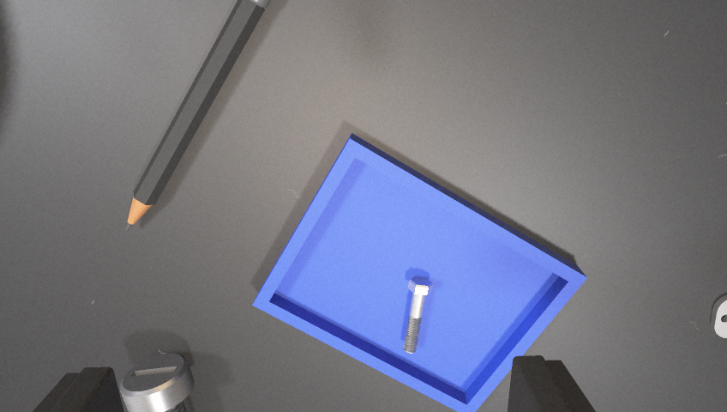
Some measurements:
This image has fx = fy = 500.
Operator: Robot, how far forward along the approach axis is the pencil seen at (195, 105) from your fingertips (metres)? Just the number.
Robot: 0.122
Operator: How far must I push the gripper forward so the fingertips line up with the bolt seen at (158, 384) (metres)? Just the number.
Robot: 0.102
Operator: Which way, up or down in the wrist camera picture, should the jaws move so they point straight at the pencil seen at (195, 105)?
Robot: up
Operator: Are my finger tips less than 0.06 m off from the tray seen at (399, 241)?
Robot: no
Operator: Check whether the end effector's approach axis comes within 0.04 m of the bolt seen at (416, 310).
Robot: no
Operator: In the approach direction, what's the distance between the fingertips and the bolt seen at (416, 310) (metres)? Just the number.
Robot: 0.113
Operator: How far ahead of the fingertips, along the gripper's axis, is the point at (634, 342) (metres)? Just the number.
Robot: 0.118
